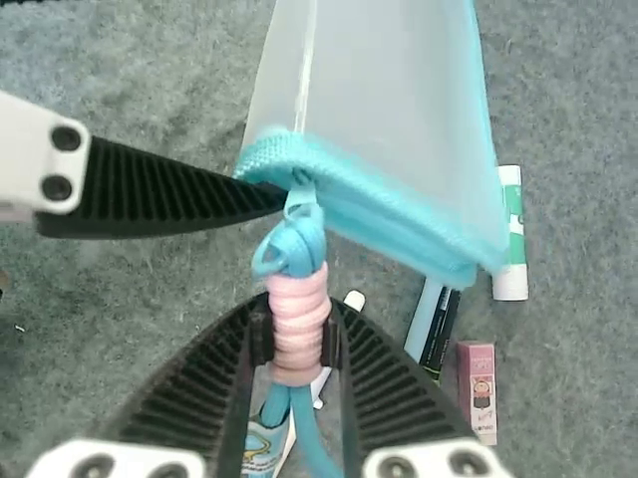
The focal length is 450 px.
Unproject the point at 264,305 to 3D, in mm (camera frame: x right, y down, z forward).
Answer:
(-18, 19, 127)

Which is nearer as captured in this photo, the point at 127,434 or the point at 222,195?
the point at 127,434

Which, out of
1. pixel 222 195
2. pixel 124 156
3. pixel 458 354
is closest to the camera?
pixel 124 156

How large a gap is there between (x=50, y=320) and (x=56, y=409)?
0.154 ft

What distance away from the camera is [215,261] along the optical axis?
0.26m

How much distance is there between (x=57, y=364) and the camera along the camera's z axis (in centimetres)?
23.8

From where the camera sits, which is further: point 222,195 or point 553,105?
point 553,105

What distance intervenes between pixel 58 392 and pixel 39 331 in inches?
1.34

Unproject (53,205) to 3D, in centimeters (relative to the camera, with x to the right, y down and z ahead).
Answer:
(-5.9, -0.7, 9.7)

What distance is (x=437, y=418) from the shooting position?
8.6 centimetres

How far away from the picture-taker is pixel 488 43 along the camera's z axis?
0.30 meters

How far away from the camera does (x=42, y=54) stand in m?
0.24

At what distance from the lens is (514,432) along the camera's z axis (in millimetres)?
280

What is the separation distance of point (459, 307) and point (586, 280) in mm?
91

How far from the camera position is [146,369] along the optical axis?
0.805ft

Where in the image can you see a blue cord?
(290,250)

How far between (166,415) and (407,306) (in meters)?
0.20

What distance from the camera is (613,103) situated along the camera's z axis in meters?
0.31
